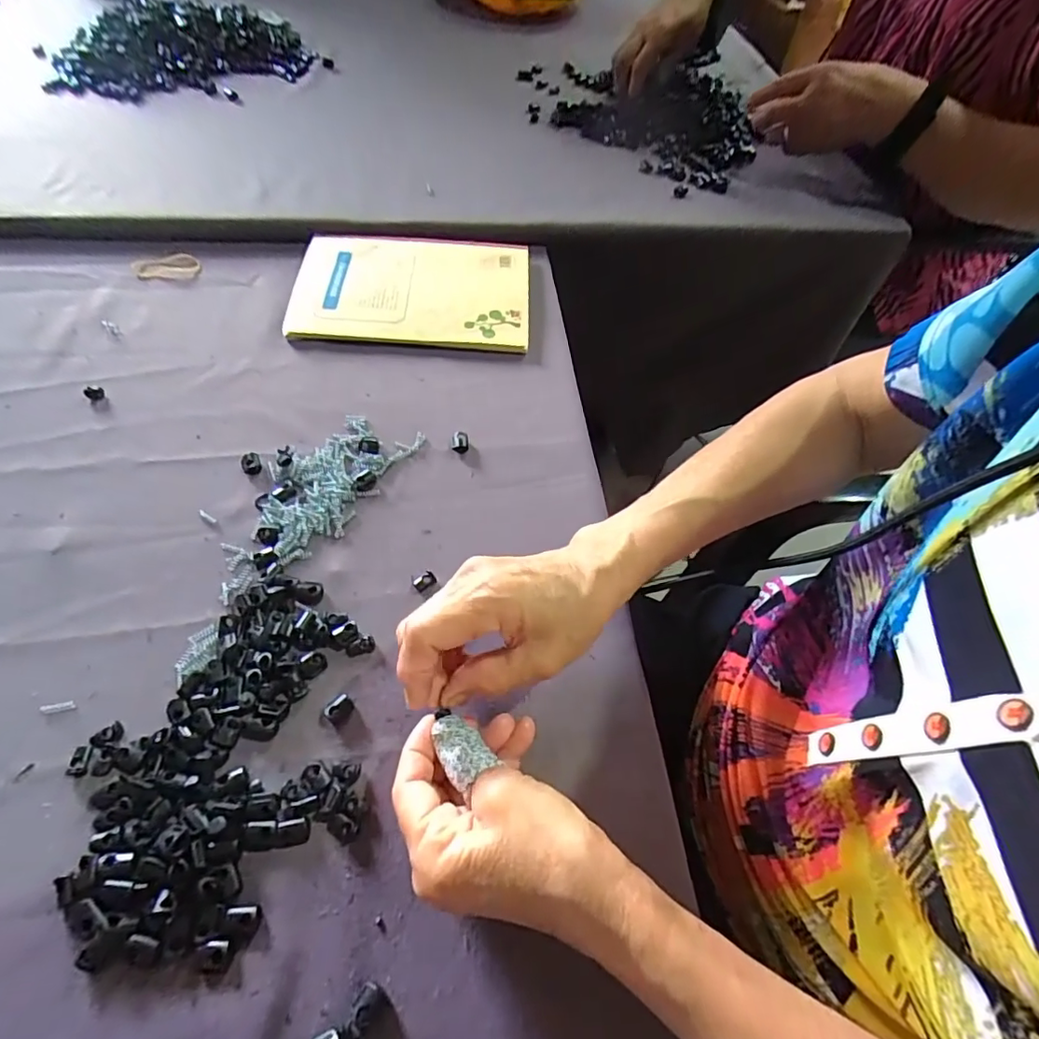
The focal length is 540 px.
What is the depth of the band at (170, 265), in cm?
49.8
